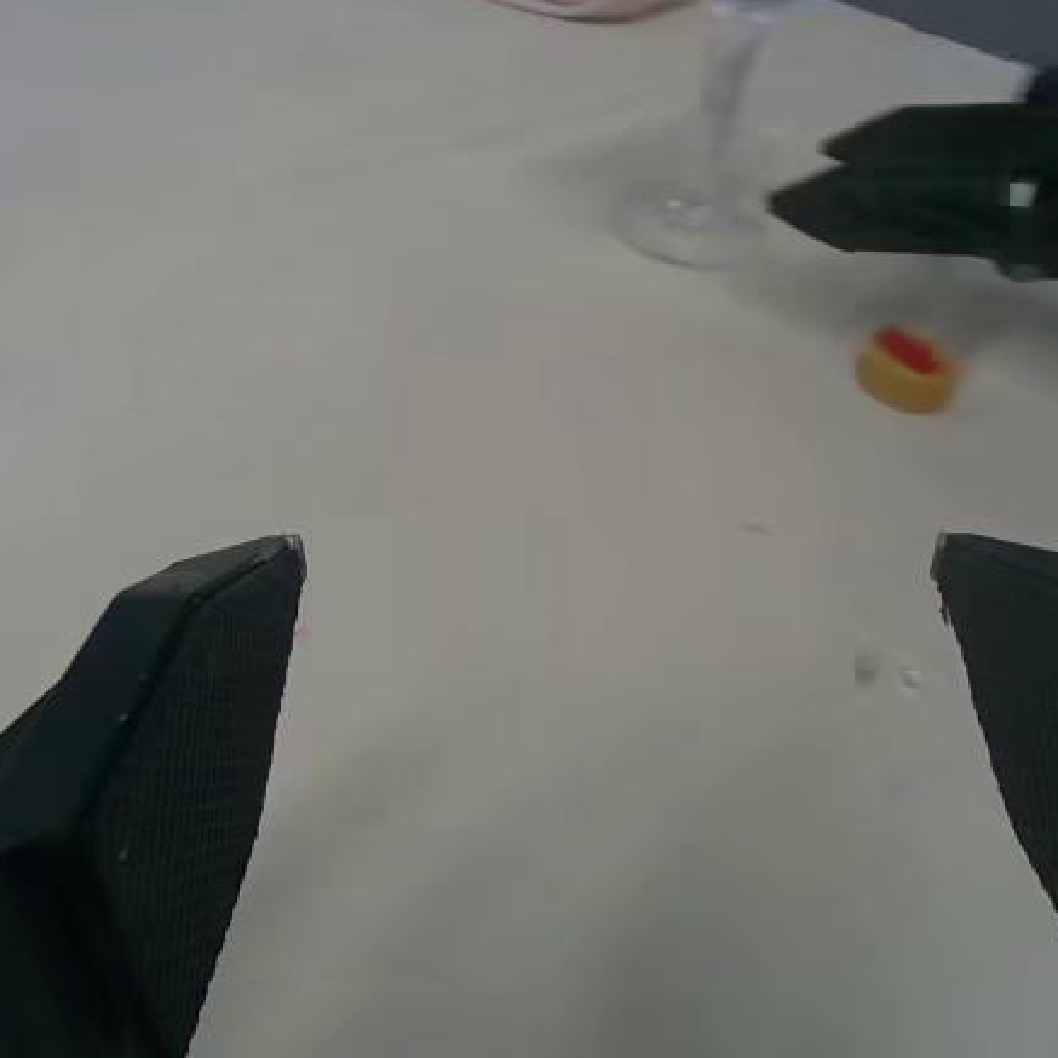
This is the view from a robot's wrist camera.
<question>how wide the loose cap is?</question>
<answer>3.1 cm.</answer>
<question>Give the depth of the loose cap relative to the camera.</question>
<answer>29.8 cm.</answer>
